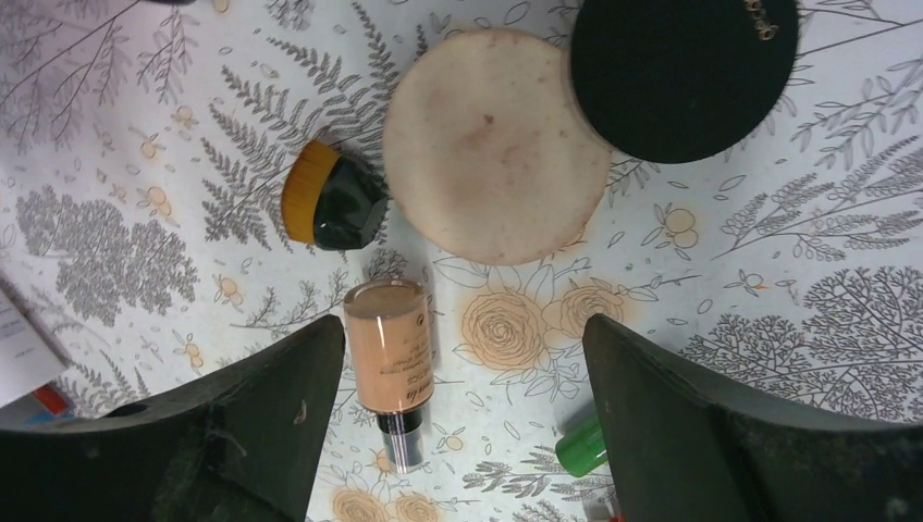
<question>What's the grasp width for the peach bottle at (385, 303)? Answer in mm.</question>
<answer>33 mm</answer>
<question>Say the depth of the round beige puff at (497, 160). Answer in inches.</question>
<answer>7.0 in</answer>
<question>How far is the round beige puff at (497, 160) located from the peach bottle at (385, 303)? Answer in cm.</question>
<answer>7.5 cm</answer>
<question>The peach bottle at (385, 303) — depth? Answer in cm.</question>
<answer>19.9 cm</answer>
